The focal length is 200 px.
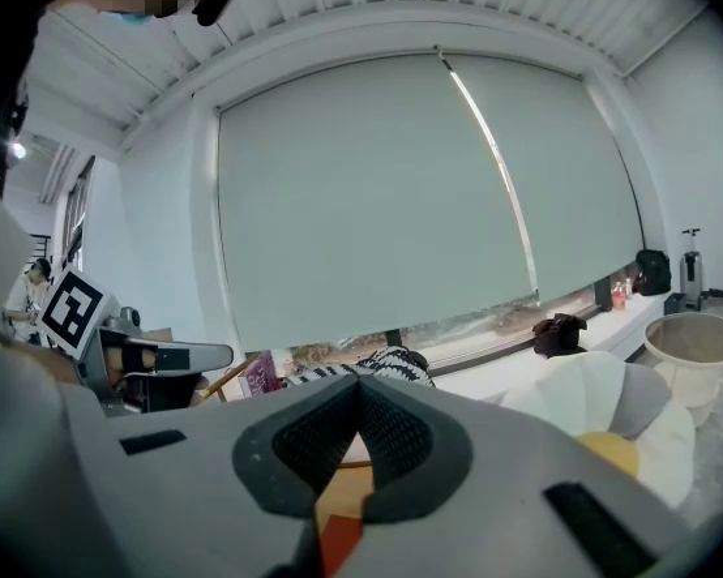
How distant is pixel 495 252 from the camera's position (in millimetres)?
899

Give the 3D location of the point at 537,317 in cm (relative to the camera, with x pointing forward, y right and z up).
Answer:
(106.8, 118.5, -20.9)

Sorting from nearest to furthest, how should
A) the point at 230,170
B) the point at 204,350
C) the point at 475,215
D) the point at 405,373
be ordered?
the point at 204,350, the point at 405,373, the point at 475,215, the point at 230,170

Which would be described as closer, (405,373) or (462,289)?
(405,373)

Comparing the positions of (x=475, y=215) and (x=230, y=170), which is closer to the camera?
(x=475, y=215)

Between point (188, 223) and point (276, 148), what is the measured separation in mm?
671

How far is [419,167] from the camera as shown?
90.0 centimetres

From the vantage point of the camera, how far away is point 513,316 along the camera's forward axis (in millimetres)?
1094

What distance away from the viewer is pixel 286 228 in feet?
3.228

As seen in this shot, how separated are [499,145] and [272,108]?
4.792ft

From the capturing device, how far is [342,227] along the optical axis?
3.138 feet

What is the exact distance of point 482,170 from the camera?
870 millimetres

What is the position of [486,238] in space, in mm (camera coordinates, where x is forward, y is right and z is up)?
(898, 646, 257)

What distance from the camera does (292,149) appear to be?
3.114 ft

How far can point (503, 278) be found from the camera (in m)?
0.904

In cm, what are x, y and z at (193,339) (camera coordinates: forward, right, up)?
(87.2, -92.0, -29.2)

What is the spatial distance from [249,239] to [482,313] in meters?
1.466

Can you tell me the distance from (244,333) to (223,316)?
0.519 ft

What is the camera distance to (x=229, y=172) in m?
0.999

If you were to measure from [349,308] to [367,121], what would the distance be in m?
1.054

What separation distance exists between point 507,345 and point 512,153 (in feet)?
3.807

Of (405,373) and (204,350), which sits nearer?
(204,350)

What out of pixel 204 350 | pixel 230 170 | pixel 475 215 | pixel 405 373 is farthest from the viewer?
pixel 230 170
